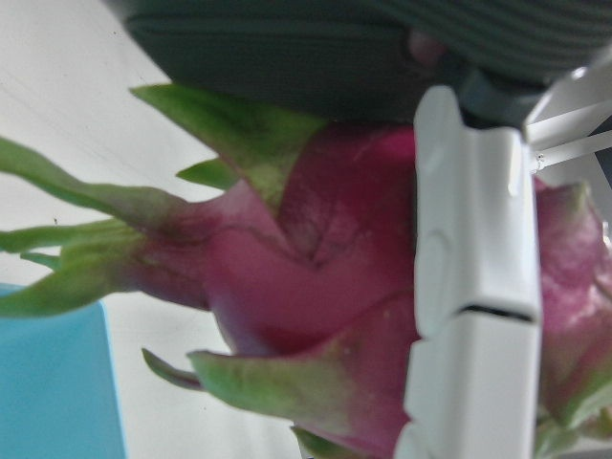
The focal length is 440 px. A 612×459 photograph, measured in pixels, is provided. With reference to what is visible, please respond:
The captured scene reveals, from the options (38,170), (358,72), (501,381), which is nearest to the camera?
(501,381)

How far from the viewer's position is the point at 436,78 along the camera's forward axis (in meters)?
0.092

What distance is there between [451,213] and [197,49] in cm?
6.5

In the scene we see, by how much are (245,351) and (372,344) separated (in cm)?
3.7

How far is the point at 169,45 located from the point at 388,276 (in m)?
0.071

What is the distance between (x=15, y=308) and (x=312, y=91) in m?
0.116

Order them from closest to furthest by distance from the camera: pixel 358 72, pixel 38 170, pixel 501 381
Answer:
pixel 501 381 → pixel 358 72 → pixel 38 170

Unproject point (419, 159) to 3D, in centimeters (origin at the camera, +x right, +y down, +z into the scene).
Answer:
(2.3, -1.4, 9.1)

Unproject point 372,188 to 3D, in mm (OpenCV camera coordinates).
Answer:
(15, -9, 101)

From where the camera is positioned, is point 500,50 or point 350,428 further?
point 350,428

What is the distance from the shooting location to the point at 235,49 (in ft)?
0.313

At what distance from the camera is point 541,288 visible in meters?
0.095

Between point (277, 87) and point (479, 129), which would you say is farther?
point (277, 87)

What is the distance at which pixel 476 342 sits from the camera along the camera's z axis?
0.070 meters

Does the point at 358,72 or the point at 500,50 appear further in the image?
the point at 358,72

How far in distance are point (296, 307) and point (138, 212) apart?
0.062 metres

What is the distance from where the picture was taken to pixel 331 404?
101mm

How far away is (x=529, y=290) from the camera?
7.3 cm

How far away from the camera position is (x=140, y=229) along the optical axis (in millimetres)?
133

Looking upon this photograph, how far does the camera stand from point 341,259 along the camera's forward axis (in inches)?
4.02

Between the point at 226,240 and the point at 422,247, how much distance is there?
0.054 m

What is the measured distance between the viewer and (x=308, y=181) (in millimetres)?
107

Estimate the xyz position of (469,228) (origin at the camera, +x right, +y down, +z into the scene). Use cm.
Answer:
(2.8, 0.0, 7.6)
